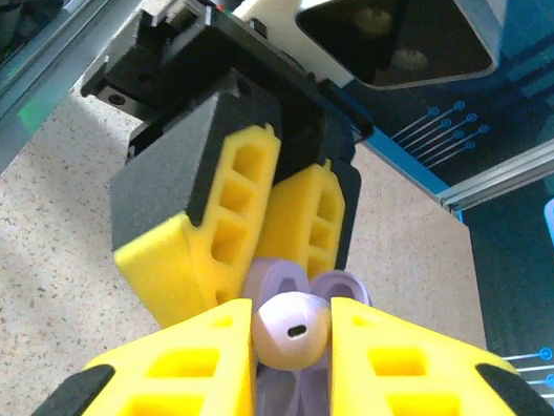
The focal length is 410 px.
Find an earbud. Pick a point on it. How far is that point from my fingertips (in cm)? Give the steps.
Where the fingertips would meet: pixel (290, 320), depth ≈ 9.3 cm
Earbud: pixel (291, 324), depth ≈ 8.3 cm
Ahead = object depth - fingertip depth = 8.3 - 9.3 = -1.0 cm
Right of the fingertips ≈ 0.0 cm
Down from the fingertips ≈ -0.3 cm
Straight-line distance = sqrt(ahead^2 + right^2 + down^2) = sqrt((-1.0)^2 + 0.0^2 + (-0.3)^2) = 1.0 cm
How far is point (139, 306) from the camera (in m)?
0.341
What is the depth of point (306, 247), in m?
0.129
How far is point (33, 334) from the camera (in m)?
0.285
